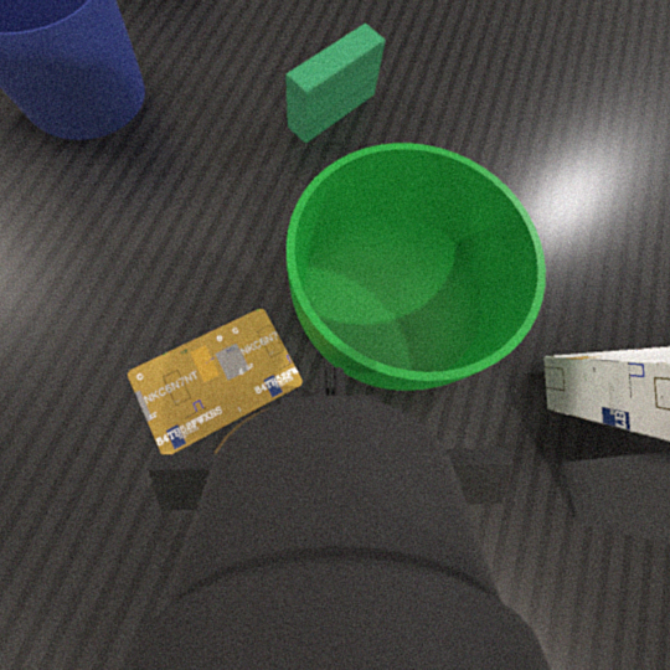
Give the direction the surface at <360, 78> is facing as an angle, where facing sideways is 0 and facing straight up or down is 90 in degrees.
0
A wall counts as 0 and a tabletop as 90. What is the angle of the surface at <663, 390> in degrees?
0
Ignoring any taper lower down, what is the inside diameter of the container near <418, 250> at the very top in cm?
12.4
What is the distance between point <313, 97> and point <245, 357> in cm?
16.9
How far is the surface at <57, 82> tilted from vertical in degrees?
2
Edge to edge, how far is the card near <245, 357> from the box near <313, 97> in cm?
12.9
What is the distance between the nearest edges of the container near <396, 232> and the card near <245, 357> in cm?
1.6
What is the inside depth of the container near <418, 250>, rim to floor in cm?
5.4
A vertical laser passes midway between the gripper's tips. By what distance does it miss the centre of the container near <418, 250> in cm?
8.1
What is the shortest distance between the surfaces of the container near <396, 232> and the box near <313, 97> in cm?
6.3
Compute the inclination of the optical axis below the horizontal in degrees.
72
